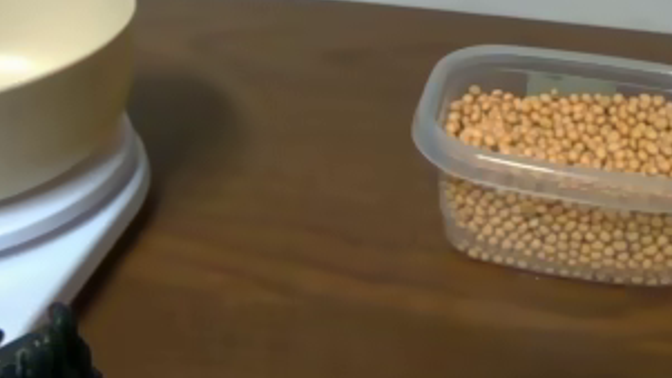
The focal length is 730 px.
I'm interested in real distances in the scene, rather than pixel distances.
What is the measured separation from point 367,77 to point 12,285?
0.879ft

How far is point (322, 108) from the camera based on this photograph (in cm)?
47.9

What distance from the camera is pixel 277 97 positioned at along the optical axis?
494mm

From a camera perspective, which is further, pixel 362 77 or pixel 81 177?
pixel 362 77

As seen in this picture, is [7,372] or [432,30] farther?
[432,30]

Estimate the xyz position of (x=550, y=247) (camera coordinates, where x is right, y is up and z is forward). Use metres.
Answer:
(0.099, -0.027, 0.329)

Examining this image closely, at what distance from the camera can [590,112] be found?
0.364 meters

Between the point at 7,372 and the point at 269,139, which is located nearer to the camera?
the point at 7,372

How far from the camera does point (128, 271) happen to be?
1.196 ft

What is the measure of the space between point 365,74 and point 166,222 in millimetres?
189

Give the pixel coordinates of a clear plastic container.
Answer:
[592,162]

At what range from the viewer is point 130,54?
0.353 m

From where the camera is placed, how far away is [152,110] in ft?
1.587

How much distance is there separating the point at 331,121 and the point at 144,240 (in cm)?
14.2

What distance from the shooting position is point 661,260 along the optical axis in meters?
0.318

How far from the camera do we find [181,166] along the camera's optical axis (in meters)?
0.433

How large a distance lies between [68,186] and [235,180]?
10.0cm

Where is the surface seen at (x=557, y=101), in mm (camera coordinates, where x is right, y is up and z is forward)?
(118, 46, 374)
